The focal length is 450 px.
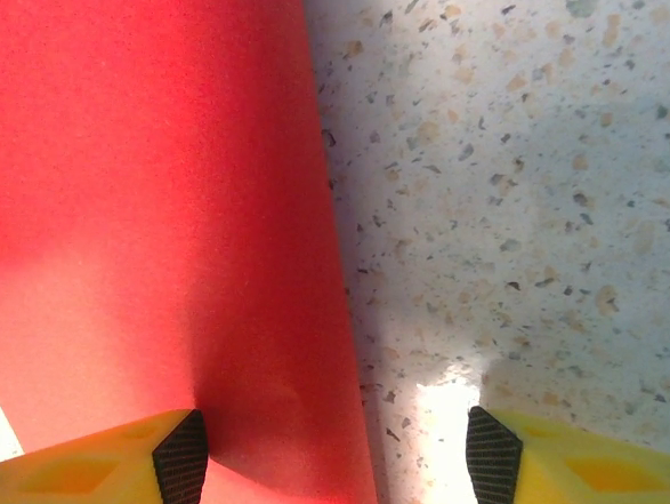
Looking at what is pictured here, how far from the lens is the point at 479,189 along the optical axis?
0.09 meters

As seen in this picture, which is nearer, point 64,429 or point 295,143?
point 295,143

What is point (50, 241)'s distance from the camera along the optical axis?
9.9 centimetres

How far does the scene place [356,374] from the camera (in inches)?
3.99

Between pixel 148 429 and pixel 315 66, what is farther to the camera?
pixel 315 66

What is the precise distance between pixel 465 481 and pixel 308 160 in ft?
0.27

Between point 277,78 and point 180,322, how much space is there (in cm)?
5.3

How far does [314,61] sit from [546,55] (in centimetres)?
4.8

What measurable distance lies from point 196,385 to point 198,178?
45 mm

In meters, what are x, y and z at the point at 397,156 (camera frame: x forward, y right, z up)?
(0.097, 0.013, 0.021)

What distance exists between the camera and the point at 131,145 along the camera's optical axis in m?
0.09

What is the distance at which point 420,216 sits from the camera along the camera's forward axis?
0.10 metres

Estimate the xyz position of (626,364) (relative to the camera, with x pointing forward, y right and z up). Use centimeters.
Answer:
(8.4, 5.5, -2.1)

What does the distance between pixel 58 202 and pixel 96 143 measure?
18 mm

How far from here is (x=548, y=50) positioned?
0.08 meters

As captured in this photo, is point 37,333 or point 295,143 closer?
point 295,143

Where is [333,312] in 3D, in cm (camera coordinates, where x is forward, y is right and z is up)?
(9.3, 0.0, -1.3)

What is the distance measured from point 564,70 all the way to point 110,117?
0.278ft

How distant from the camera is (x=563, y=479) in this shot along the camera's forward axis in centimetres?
6.2

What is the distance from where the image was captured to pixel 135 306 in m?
0.10

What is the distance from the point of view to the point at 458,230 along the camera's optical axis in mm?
94
